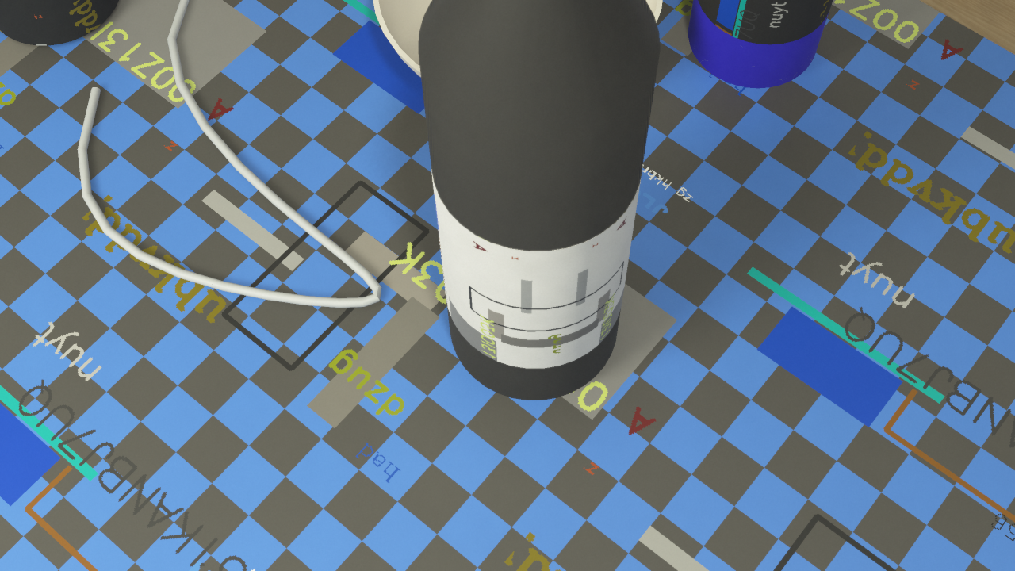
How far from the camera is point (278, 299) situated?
26.66 inches

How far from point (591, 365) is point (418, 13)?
0.245 meters

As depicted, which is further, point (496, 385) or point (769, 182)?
point (769, 182)

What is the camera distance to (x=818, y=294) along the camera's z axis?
0.680 m

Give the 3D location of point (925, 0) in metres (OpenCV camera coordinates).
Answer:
(0.612, -0.417, 1.883)

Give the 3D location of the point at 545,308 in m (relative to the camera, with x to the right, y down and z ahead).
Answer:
(0.016, 0.010, 0.561)

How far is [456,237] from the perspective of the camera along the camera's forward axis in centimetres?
53.8

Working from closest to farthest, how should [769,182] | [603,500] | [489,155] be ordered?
[489,155]
[603,500]
[769,182]

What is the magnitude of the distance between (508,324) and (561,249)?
7.4cm

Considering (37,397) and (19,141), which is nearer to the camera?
(37,397)

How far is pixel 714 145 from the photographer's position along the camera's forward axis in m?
0.724

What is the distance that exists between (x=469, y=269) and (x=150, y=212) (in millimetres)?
240

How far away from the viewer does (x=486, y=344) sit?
23.99 inches

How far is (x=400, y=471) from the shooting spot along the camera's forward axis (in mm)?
636

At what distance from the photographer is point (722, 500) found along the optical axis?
0.628 metres

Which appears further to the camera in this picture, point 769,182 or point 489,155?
point 769,182

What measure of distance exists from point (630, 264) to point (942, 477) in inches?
7.48

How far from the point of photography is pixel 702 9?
0.718 meters

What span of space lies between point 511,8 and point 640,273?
0.940ft

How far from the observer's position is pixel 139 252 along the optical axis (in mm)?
690

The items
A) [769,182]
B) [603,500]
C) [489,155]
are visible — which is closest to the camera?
[489,155]

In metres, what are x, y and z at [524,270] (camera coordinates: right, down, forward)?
(0.007, -0.006, 0.531)

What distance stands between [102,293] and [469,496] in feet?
0.744
